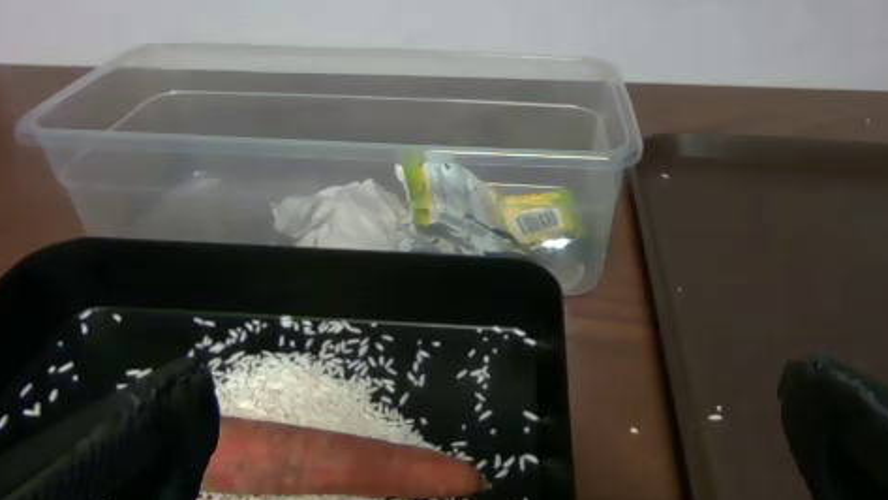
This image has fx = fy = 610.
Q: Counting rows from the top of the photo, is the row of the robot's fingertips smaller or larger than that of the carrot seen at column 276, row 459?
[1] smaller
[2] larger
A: 1
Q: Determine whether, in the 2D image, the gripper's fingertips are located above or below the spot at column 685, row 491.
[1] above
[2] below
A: 1
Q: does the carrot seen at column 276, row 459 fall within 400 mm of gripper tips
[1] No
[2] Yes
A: 2
